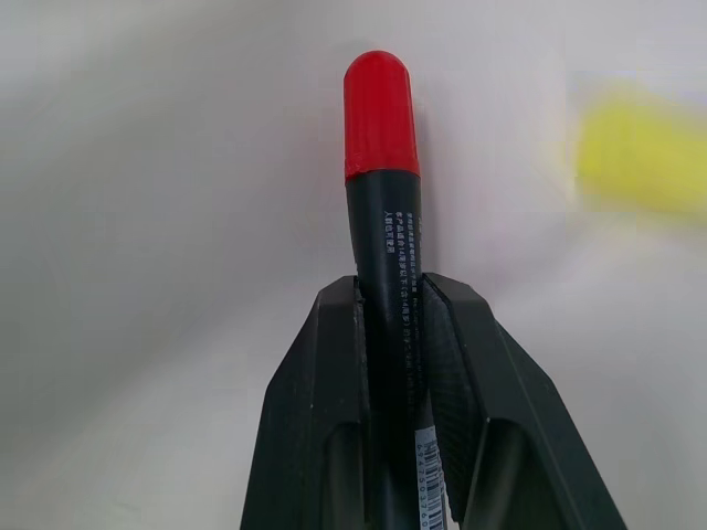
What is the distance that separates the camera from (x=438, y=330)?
0.258 feet

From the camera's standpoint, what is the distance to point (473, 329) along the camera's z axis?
70 mm

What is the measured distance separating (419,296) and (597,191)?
0.073m

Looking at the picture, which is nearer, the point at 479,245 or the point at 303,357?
the point at 303,357

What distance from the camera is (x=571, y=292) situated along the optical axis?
117mm

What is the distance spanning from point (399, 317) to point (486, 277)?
3.7 centimetres

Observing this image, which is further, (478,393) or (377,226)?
(377,226)

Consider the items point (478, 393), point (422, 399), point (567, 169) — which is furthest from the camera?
point (567, 169)

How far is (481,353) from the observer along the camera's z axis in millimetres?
66

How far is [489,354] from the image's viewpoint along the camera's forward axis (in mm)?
66

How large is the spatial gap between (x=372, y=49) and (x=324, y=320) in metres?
0.085

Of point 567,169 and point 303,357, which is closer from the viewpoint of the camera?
point 303,357

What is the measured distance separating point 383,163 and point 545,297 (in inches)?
2.30

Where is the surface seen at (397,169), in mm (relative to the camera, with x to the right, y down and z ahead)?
(11, -21, 94)

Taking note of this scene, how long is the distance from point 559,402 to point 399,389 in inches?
1.22

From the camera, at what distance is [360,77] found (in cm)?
9.8

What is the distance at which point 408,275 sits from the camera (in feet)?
0.292

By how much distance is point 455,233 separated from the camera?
11.4 centimetres

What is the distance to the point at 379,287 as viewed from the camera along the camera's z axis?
0.289 feet

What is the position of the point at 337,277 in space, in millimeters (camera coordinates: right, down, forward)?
(-2, 3, 104)

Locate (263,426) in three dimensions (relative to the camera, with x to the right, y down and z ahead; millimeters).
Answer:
(-12, 22, 60)

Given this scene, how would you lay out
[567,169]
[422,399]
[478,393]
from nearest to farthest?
1. [478,393]
2. [422,399]
3. [567,169]
